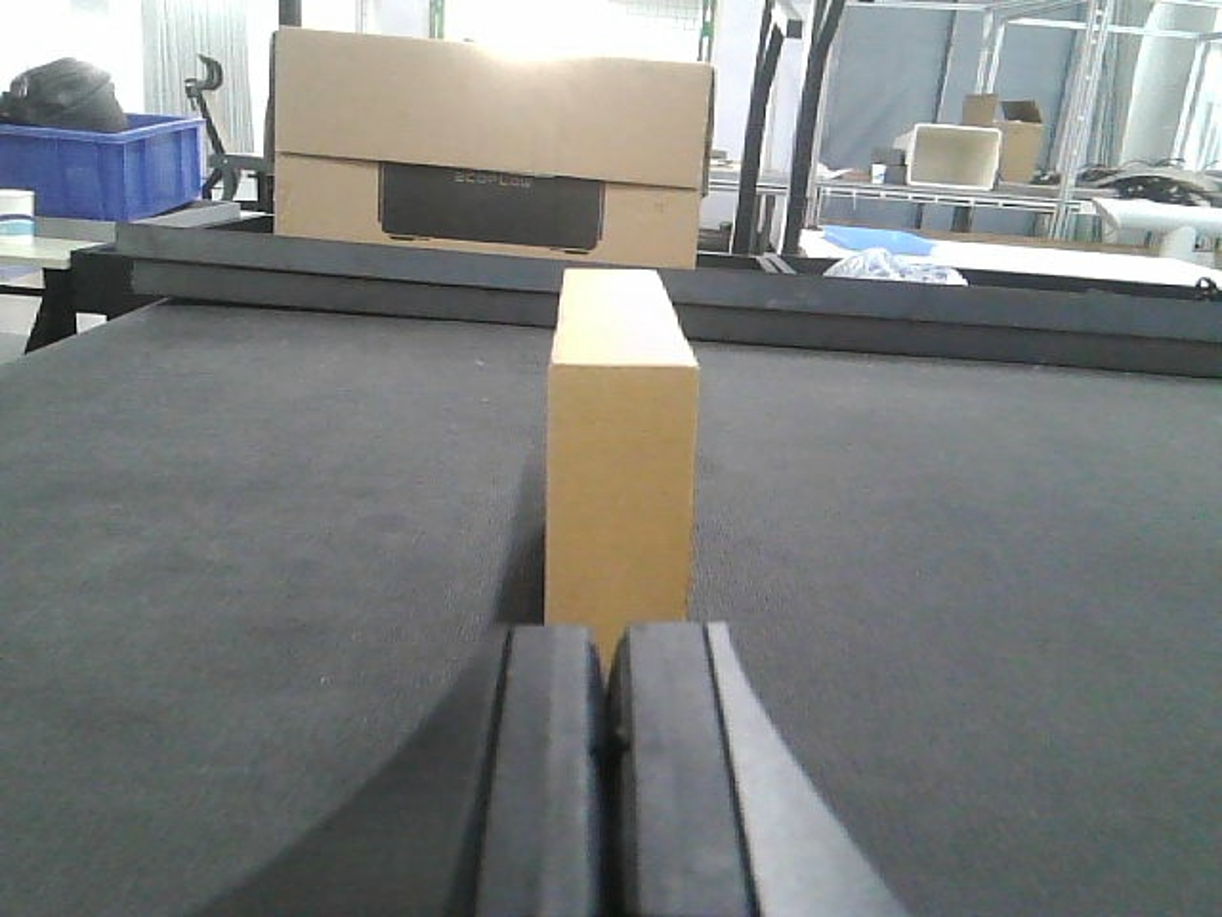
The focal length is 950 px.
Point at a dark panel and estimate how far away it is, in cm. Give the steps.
Position in the image: (491, 211)
Endpoints: (380, 199), (603, 216)
Size in pixels = √((603 − 380)² + (216 − 199)²) = 224 px
True size ≈ 23.9 cm
Depth = focal length × true size / size in pixels = 950 × 23.9 / 224 = 101.4 cm
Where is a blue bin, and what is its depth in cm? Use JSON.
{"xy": [96, 161], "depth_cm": 160.9}
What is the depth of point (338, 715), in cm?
37.4
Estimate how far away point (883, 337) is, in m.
1.045
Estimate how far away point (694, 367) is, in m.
0.309
